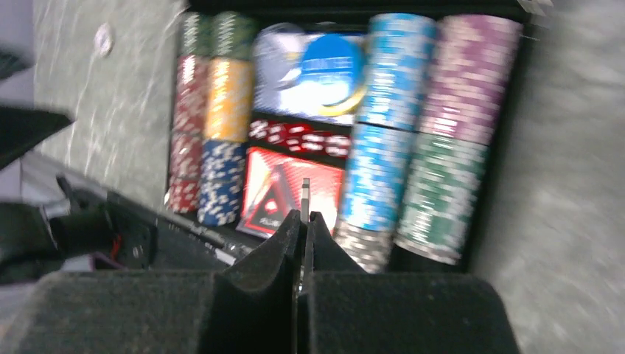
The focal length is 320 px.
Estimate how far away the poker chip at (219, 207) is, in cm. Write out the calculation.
True size ≈ 4.0 cm
Opposite edges: (219, 225), (220, 181)
Apparent size = sqrt((220 - 219)^2 + (225 - 181)^2) = 44 px
Depth = focal length * true size / apparent size = 320 * 4.0 / 44 = 29.1 cm
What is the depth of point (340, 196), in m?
0.242
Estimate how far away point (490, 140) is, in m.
0.183
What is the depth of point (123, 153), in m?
0.423
